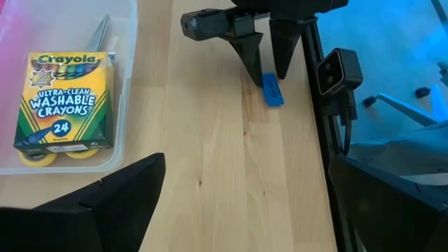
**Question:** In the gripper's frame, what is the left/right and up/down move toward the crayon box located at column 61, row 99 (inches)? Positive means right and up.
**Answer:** [-6.4, 0.4]

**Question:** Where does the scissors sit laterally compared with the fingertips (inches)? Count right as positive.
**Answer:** -6.6

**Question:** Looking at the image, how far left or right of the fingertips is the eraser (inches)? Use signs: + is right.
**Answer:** 1.9

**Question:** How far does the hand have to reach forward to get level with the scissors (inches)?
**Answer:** 8.1

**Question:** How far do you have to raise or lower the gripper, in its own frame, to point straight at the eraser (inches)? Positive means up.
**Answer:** 0.1

